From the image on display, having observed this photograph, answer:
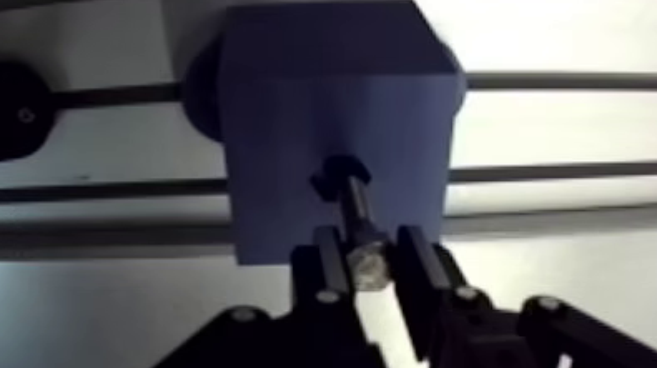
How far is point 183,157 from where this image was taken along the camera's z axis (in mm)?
285

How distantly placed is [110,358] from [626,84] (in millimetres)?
316

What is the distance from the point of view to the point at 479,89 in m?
0.277

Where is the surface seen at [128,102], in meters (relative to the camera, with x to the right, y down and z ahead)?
(-0.087, -0.036, 0.269)

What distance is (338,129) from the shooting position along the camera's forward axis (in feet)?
0.658

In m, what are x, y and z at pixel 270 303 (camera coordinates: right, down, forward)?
(-0.030, 0.063, 0.330)

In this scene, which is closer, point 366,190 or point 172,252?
point 366,190

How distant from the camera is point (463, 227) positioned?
12.45 inches

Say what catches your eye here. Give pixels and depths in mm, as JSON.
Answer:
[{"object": "slotted aluminium tabletop", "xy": [584, 287], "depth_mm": 340}, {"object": "matte blue plastic cube-shaped block", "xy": [303, 104], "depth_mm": 195}]

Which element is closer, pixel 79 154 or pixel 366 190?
pixel 366 190

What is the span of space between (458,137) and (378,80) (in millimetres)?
108

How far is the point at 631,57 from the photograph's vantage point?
0.270 metres

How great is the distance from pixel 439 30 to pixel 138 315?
21.1cm

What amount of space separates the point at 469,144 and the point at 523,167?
3.6cm

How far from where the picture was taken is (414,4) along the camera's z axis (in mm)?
243

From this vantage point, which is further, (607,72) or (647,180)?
(647,180)

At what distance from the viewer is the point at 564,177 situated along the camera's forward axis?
310 millimetres

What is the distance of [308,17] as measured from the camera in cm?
23.0
